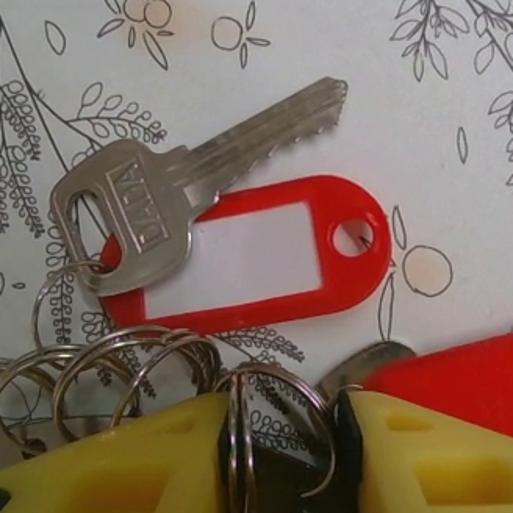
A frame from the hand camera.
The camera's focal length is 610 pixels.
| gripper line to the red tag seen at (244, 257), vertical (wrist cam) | up by 18 mm |
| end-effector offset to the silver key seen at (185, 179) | left by 18 mm / up by 30 mm / forward by 24 mm |
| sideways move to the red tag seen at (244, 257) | left by 8 mm |
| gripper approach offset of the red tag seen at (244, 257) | 18 mm |
